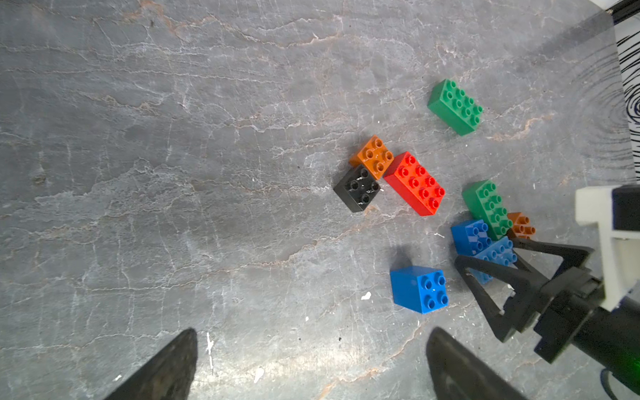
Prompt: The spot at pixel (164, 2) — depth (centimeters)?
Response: 20.0 cm

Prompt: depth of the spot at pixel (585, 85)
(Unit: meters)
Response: 0.474 m

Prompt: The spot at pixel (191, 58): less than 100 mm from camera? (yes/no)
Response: No

